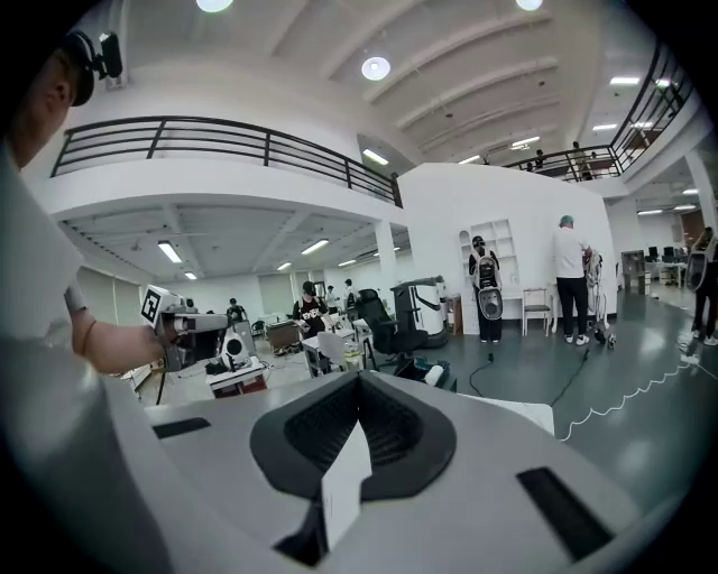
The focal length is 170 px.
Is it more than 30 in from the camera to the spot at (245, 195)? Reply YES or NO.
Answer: YES
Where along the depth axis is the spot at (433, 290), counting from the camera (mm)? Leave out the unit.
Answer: 2411
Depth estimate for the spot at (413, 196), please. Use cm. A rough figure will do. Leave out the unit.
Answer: 348
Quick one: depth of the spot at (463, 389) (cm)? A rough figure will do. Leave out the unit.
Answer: 134
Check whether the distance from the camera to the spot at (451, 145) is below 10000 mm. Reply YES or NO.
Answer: YES
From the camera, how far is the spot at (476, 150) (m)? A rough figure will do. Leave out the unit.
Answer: 4.84
